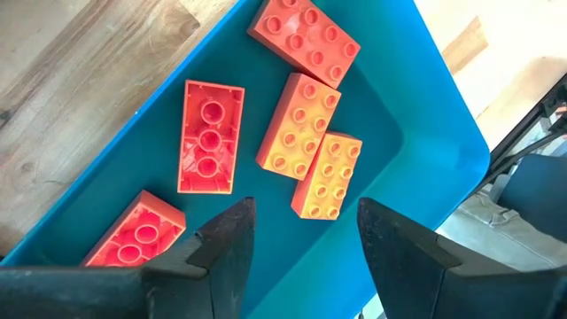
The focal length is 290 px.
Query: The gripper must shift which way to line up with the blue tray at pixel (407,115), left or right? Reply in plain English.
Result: To bring the tool in line with the blue tray at pixel (407,115), nudge it right.
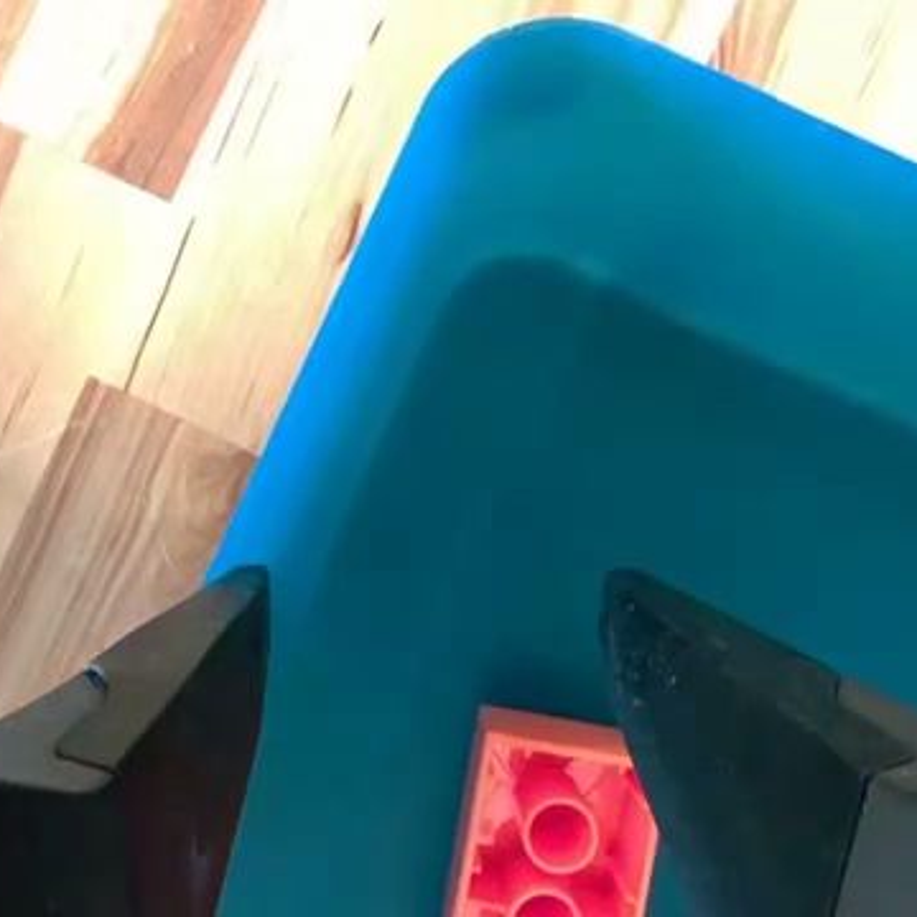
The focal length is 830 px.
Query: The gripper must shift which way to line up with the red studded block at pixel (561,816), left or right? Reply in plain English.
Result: To bring the tool in line with the red studded block at pixel (561,816), nudge it right.
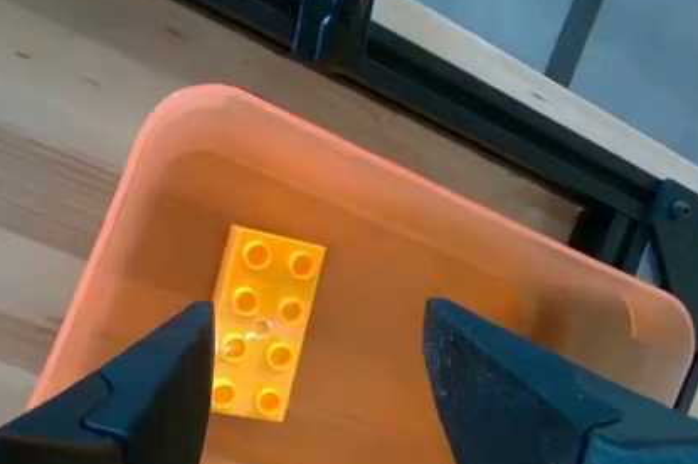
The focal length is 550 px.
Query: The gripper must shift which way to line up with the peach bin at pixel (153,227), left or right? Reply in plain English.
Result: To bring the tool in line with the peach bin, nudge it left.
